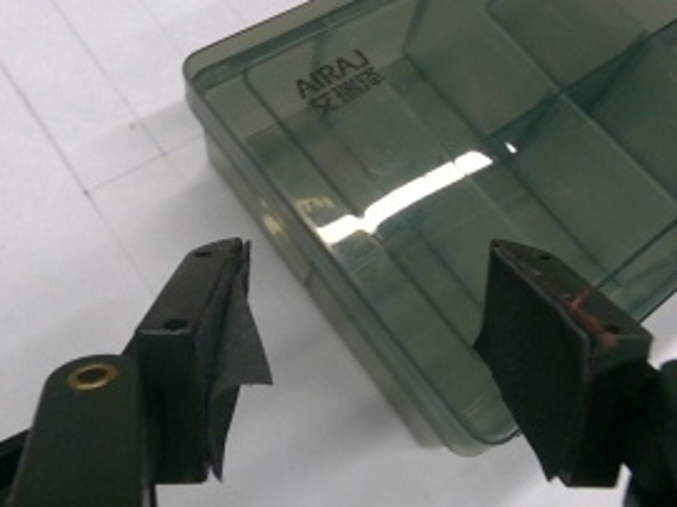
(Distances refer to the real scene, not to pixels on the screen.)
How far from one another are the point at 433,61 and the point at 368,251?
107mm

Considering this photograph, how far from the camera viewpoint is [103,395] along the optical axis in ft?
0.203

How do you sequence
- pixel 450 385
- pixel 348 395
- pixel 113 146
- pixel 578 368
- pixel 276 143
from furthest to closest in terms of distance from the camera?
1. pixel 113 146
2. pixel 348 395
3. pixel 276 143
4. pixel 450 385
5. pixel 578 368

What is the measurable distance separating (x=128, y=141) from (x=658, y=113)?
7.62 inches

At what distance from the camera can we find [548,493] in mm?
168

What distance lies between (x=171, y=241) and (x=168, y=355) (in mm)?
119

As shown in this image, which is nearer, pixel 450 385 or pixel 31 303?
pixel 450 385

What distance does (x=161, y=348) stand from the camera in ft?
0.228

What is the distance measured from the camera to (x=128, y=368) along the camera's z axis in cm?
6.7

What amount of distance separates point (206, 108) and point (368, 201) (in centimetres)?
5.4

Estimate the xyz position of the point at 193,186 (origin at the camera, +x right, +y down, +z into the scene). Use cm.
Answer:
(-5.2, -2.4, 19.2)

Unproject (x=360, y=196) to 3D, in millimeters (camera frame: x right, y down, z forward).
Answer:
(6, -16, 150)

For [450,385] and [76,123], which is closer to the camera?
[450,385]

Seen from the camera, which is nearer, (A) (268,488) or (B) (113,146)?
(A) (268,488)

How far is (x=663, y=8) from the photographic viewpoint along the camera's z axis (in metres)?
0.207

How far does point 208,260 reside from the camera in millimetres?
93

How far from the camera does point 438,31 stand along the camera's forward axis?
0.205 meters

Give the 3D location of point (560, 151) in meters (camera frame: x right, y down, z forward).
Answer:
(0.076, -0.035, 0.189)

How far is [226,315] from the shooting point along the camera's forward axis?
0.289 ft

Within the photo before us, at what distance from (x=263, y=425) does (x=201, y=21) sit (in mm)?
164

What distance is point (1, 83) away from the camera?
197 millimetres

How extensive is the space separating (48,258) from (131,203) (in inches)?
1.27

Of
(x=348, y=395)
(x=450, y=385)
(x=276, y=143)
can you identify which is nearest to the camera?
(x=450, y=385)
